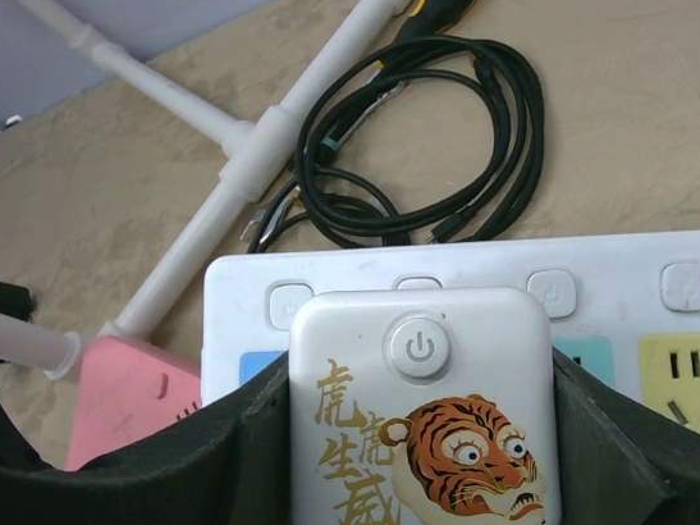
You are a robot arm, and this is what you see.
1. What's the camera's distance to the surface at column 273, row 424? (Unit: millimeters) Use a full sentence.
The distance between the lens and the surface at column 273, row 424 is 114 mm.
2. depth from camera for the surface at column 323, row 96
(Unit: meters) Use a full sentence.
The depth of the surface at column 323, row 96 is 0.389 m.
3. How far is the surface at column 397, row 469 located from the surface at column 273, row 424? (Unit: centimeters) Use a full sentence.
A straight line from the surface at column 397, row 469 to the surface at column 273, row 424 would be 2.6 cm long.
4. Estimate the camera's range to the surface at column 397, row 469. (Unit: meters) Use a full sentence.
In camera coordinates, the surface at column 397, row 469 has a depth of 0.110 m.
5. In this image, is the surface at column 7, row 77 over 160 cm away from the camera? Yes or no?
no
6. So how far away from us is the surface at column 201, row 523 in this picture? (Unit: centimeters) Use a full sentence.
From the lens, the surface at column 201, row 523 is about 8.3 cm away.
